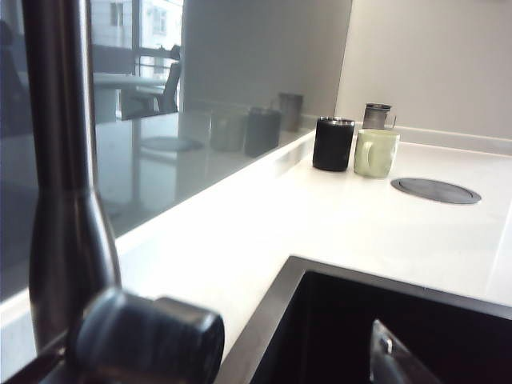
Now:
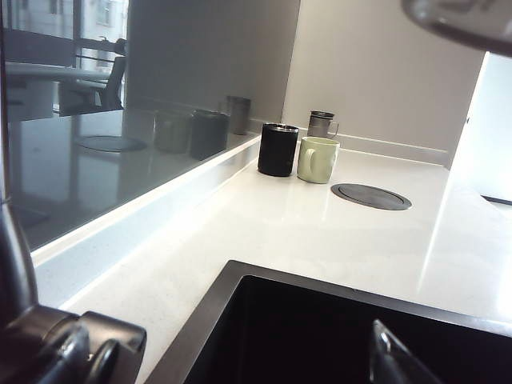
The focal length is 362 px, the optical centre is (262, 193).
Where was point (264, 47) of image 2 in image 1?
[317, 41]
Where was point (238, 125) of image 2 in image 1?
[290, 121]
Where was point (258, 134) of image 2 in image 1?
[312, 130]
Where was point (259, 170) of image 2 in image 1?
[314, 166]
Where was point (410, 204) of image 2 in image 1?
[479, 198]
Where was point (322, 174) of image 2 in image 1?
[380, 167]
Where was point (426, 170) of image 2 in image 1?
[496, 162]
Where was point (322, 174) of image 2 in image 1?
[381, 168]
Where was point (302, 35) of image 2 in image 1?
[355, 27]
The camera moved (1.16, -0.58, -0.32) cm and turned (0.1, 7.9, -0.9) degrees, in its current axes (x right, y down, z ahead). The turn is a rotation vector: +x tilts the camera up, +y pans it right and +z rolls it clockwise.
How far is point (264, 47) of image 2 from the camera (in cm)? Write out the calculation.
In image 1: (317, 41)
Lens distortion: small
Without the rotation = (317, 41) rotated by (-0.1, -7.9, 0.9) degrees = (269, 44)
Parallax in x = 269 - 264 = 5 px, too small to triangulate
Depth by eye ≈ 88.3 cm
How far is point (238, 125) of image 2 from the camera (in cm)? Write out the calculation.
In image 1: (290, 121)
Lens distortion: small
Without the rotation = (290, 121) rotated by (-0.1, -7.9, 0.9) degrees = (241, 122)
Parallax in x = 241 - 238 = 3 px, too small to triangulate
Depth by eye ≈ 79.6 cm
